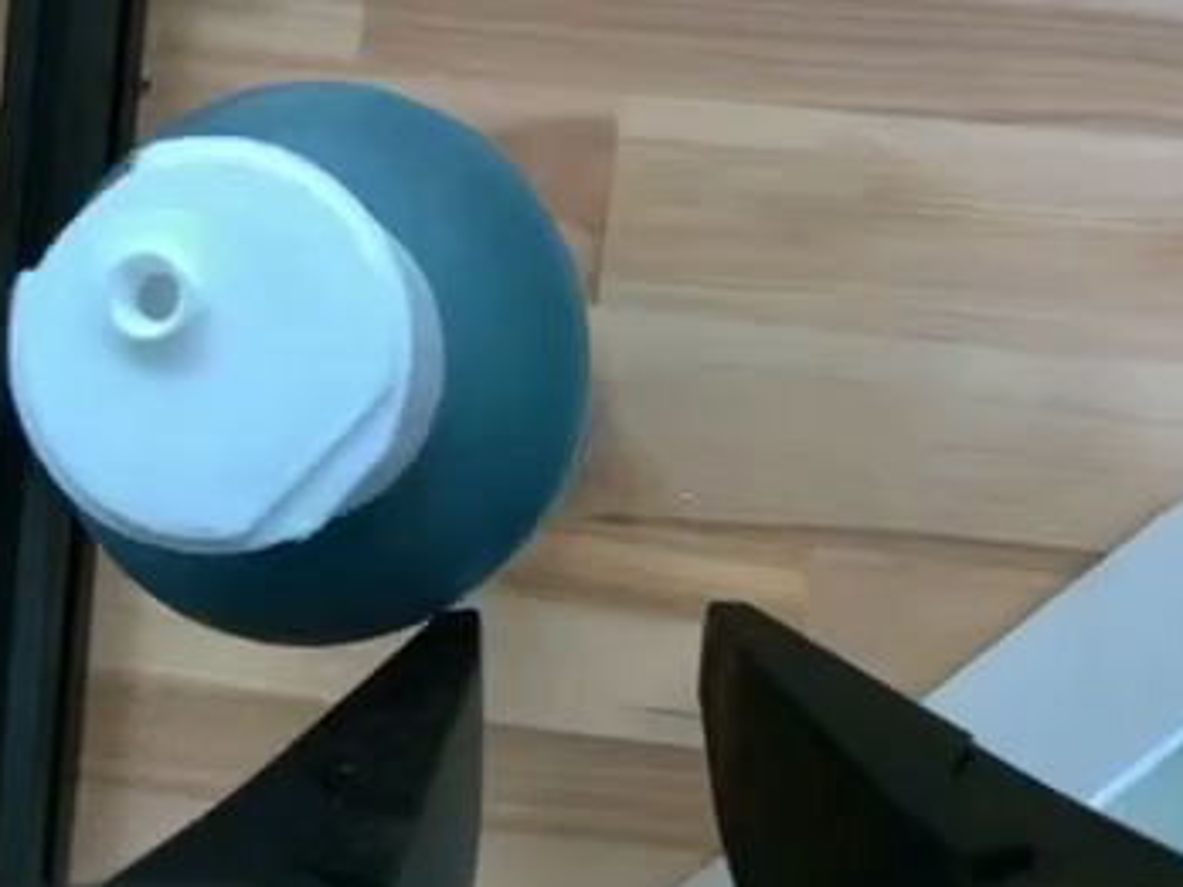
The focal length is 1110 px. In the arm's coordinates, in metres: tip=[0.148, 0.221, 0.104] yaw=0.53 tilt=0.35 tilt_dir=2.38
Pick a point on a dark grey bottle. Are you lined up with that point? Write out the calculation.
Dark grey bottle: pixel (307, 348)
Where the gripper would land: (604, 546)
Gap right in the picture ~ -0.017 m
Gap up in the picture ~ 0.026 m
Picture right, in the arm's axes = (cos(yaw), sin(yaw)) = (cos(0.53), sin(0.53)) = (0.863, 0.506)
Picture up, in the arm's axes = (-sin(yaw), cos(yaw)) = (-0.506, 0.863)
Move = gap right * picture right + gap up * picture up = -0.017 * (0.863, 0.506) + 0.026 * (-0.506, 0.863) = (-0.028, 0.014) m
New position = tip + move = (0.148, 0.221) + (-0.028, 0.014) = (0.120, 0.235) m
Length of the move = sqrt((-0.028)**2 + 0.014**2) = 0.031 m
Lined up (within 0.02 m)? 0.031 >= 0.02, so no
